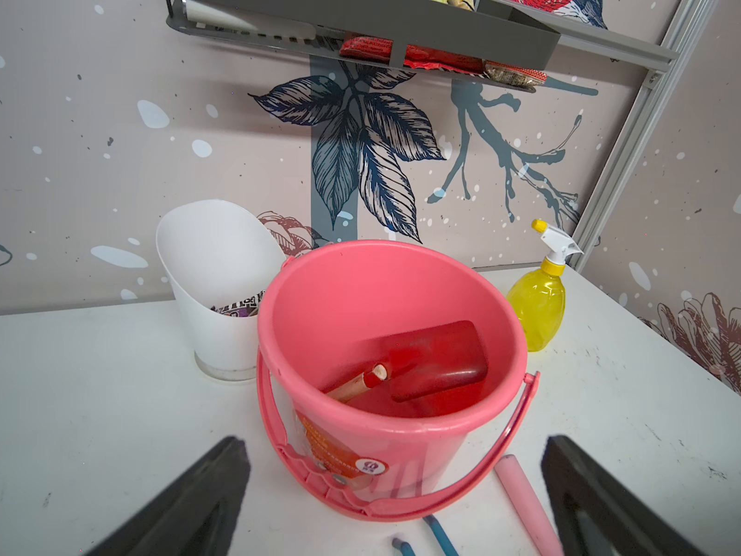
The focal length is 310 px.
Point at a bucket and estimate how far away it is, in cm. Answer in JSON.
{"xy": [361, 290], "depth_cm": 34.2}
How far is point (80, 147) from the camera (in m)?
0.393
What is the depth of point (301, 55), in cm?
43.4
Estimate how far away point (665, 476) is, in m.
0.367
